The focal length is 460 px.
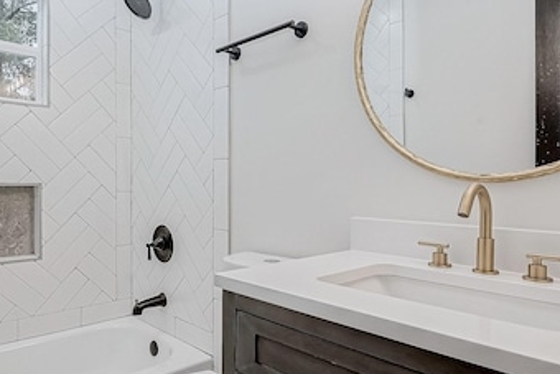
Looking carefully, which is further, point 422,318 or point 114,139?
point 114,139

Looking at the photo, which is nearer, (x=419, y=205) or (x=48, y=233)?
(x=419, y=205)

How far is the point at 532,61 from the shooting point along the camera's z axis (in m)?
1.15

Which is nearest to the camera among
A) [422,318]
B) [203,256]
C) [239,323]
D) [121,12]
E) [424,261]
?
[422,318]

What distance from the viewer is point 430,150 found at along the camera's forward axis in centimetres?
131

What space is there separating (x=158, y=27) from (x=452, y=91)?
5.53 ft

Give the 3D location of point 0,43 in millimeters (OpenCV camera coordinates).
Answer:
(-1428, -733, 2136)

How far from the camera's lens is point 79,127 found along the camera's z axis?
2.38 metres

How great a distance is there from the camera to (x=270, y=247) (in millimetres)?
1804

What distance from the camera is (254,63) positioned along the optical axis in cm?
184

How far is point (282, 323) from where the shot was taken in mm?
976

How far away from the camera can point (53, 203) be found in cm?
229

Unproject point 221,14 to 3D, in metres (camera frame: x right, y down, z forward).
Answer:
(-0.27, -0.78, 1.99)

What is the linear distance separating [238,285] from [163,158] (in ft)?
4.81

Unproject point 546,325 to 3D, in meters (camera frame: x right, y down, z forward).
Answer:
(0.53, 0.27, 1.01)

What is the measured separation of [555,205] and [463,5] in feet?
1.82

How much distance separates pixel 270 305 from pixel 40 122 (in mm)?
1827

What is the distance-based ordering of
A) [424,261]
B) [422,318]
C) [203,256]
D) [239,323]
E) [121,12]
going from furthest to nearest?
[121,12] → [203,256] → [424,261] → [239,323] → [422,318]

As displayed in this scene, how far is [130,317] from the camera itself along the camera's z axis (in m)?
2.61

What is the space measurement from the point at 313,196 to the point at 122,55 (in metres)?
1.60

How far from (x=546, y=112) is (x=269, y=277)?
75cm

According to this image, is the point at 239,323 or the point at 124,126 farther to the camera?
the point at 124,126

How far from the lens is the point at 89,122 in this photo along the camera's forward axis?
242 cm
